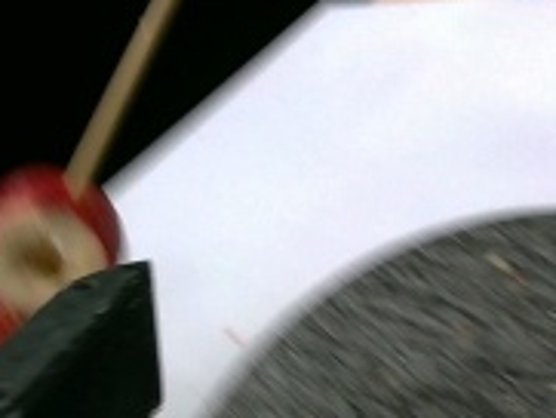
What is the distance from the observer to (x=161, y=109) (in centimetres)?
139.2

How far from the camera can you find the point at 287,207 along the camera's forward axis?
38.4 cm

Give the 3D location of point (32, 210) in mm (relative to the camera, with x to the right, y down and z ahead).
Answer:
(-49, 1, 142)

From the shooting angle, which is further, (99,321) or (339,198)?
(339,198)

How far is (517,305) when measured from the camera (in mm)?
219

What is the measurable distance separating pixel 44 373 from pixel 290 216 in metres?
0.303

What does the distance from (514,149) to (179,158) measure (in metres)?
0.288

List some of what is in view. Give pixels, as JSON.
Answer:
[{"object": "skewer", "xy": [121, 78]}]

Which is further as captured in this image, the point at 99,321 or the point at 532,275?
the point at 532,275

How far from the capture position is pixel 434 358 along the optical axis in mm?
225

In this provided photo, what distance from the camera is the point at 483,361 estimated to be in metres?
0.212

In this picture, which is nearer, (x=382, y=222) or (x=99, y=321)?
(x=99, y=321)

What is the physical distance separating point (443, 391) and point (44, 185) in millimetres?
139

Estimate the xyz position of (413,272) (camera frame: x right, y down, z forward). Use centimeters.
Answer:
(5.2, 2.4, 25.1)

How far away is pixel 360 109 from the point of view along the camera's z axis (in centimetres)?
42.8

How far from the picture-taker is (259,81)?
0.565 metres

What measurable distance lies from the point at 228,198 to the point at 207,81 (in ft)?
3.446

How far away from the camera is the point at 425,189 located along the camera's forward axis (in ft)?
1.065
